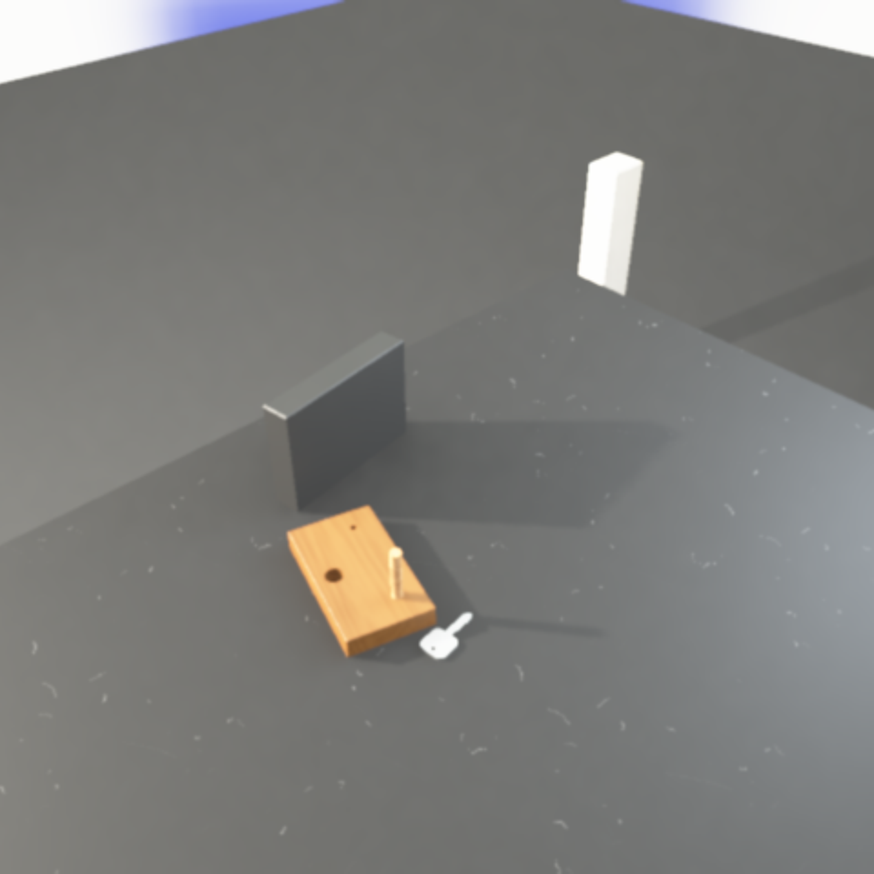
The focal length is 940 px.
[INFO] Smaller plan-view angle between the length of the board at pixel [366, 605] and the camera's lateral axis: 63°
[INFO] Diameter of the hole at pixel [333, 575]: 1.4 cm
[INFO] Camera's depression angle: 38°
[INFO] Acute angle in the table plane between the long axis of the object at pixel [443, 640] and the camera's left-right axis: 50°
